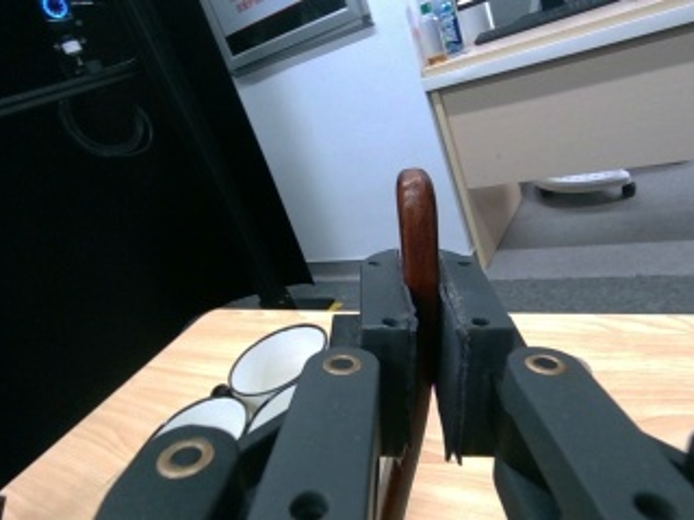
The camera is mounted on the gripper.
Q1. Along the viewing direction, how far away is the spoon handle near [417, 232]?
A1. 3.5 in

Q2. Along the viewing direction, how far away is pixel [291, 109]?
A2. 67.6 in

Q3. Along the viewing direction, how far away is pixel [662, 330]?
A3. 15.2 in

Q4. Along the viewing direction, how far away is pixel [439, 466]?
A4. 14.0 in

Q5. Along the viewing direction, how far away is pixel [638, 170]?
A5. 73.5 in

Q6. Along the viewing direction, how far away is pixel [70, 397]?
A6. 54.3 in

